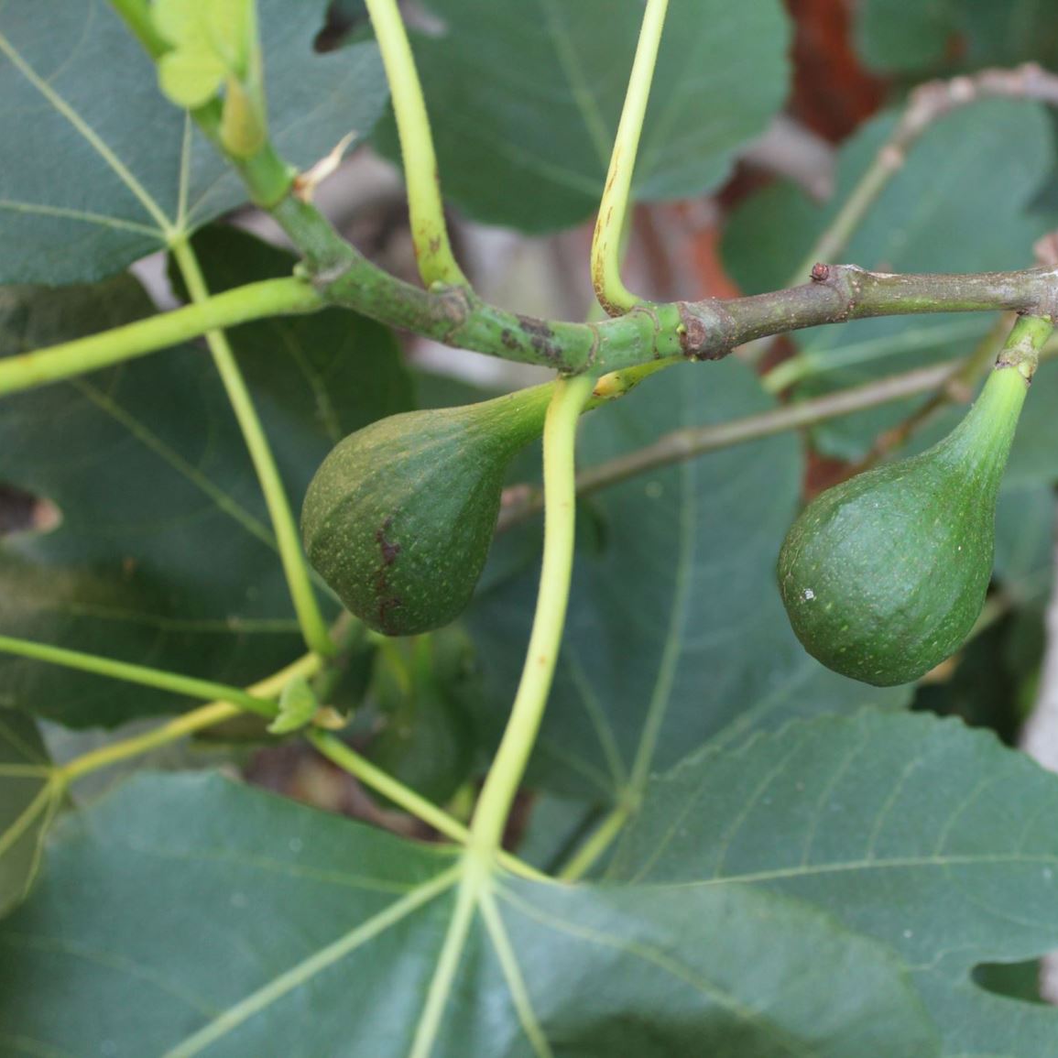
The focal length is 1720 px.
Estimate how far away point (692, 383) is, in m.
0.41
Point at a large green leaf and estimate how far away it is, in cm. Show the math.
Location: (151, 490)
Edge pixels: (14, 704), (285, 257)
Size in the image = √((285 - 14)² + (704 - 257)²) = 523 px
Real size ≈ 11.1 cm
Depth = focal length · real size / size in the image = 1720 · 11.1 / 523 = 36.5 cm
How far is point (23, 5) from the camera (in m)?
0.31
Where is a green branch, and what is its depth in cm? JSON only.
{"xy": [837, 294], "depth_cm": 26.3}
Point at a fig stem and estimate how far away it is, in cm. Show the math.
Location: (543, 617)
Edge pixels: (491, 856), (582, 375)
Size in the image = √((582 - 491)² + (856 - 375)²) = 490 px
Real size ≈ 7.9 cm
Depth = focal length · real size / size in the image = 1720 · 7.9 / 490 = 27.7 cm
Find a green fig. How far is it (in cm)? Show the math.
Location: (903, 550)
Edge pixels: (824, 663), (1024, 375)
Size in the image = √((1024 - 824)² + (663 - 375)²) = 351 px
Real size ≈ 5.4 cm
Depth = focal length · real size / size in the image = 1720 · 5.4 / 351 = 26.5 cm
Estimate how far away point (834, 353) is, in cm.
49.8
